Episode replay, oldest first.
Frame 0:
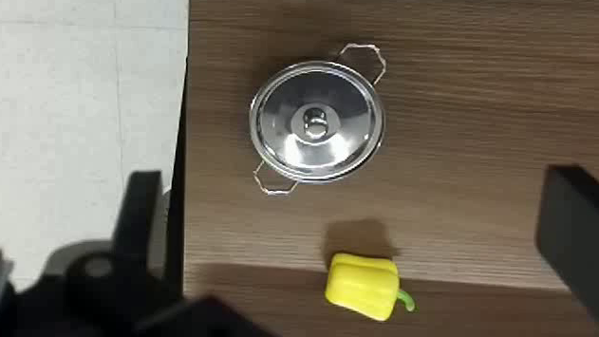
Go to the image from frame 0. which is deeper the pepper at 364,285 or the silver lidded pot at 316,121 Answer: pepper
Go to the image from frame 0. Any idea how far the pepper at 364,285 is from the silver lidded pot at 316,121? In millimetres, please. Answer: 166
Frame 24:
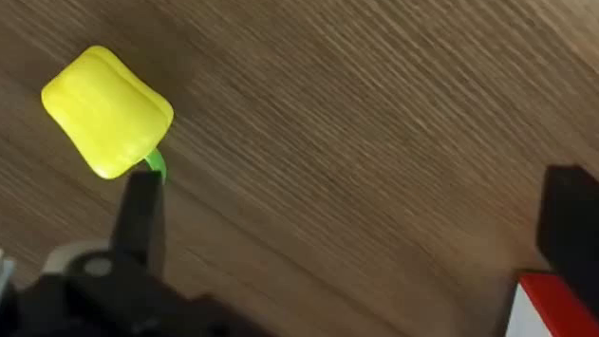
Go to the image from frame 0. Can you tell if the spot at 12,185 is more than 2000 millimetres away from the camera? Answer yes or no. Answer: no
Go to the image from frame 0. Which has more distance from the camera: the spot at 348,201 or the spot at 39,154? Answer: spot at 39,154
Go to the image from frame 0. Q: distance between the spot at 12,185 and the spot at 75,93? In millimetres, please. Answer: 274
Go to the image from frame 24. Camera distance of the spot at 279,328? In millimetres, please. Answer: 423
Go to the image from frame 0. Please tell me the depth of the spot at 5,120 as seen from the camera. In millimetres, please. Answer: 1364
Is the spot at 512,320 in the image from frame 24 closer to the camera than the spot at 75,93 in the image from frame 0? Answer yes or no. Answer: yes
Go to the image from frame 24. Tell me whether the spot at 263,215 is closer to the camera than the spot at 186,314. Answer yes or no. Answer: no
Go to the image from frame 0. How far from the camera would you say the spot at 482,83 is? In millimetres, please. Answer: 539
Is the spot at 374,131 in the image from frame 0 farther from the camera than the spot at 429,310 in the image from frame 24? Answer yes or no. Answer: yes
